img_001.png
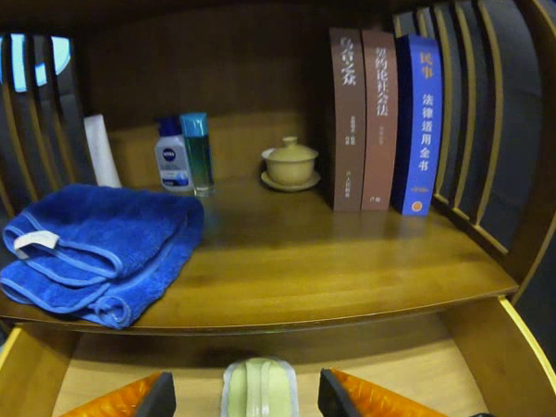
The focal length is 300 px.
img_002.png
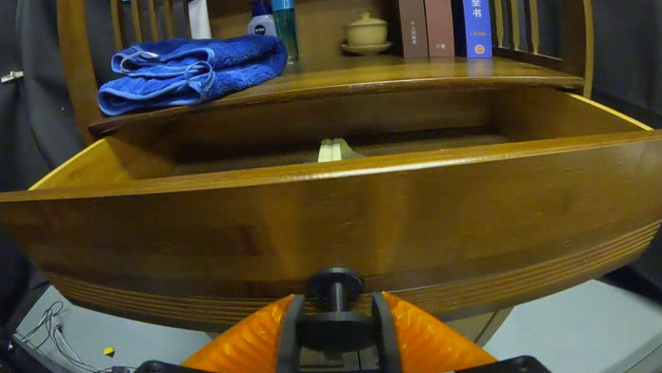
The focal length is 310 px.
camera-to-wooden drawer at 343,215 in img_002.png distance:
5.2 in
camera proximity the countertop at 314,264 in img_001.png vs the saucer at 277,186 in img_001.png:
The countertop
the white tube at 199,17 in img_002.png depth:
16.3 in
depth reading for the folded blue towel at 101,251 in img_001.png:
8.3 in
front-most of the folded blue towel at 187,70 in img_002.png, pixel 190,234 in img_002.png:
Pixel 190,234 in img_002.png
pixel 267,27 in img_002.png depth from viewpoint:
17.9 in
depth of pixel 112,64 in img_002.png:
10.7 in
